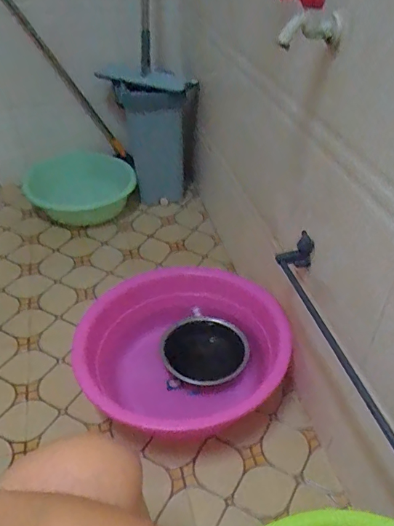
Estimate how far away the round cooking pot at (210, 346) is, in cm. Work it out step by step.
Edges: (161, 351), (249, 351)
Physical size: about 21.3 cm
Size in pixels = 249 - 161 = 88 px
Focal length: about 420 px
Depth = focal length * physical size / size in pixels = 420 * 21.3 / 88 = 101.7 cm
